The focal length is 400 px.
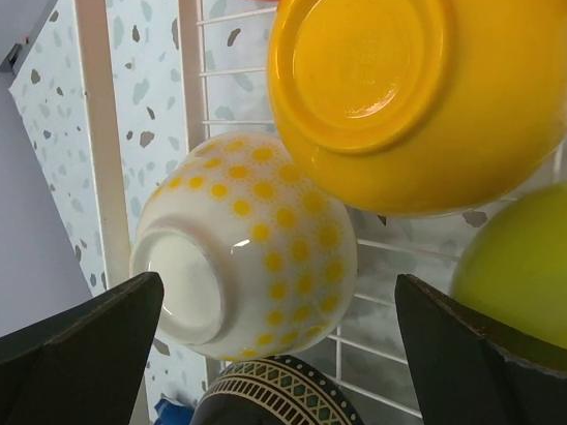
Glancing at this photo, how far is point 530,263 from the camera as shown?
104 mm

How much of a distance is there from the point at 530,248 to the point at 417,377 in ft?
0.164

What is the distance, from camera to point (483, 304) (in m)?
0.115

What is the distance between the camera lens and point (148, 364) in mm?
401

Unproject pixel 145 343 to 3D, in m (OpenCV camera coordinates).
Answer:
(-0.045, 0.043, 0.132)

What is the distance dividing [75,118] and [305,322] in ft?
1.083

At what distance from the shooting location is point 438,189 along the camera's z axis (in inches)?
4.89

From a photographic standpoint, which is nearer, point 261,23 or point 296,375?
point 296,375

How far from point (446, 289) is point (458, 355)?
0.128 meters

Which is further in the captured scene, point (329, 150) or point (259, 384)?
point (259, 384)

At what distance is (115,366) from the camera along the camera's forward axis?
0.361 ft

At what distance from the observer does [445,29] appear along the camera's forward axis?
0.308ft

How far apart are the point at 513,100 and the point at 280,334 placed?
12.3 cm

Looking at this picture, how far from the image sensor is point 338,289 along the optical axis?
0.181m

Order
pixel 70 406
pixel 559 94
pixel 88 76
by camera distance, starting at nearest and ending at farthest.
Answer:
pixel 70 406
pixel 559 94
pixel 88 76

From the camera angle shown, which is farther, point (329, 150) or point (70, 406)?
point (329, 150)

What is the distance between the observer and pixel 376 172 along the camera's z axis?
0.402ft

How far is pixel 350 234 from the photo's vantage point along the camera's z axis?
0.593ft

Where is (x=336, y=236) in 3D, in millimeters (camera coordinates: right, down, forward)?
(23, 10, 176)

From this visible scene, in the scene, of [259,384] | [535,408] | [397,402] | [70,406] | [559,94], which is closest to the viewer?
[535,408]

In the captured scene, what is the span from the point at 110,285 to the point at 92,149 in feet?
0.211

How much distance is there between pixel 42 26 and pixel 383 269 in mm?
408

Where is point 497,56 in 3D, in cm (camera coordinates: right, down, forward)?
(5.4, -4.0, 9.9)
